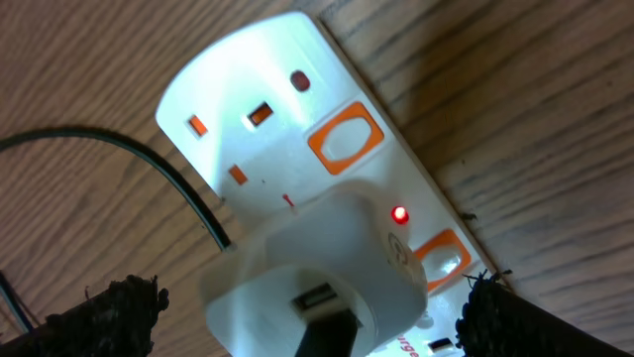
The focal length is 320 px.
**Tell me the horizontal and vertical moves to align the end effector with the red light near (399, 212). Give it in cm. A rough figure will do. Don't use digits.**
Three centimetres to the right, two centimetres up.

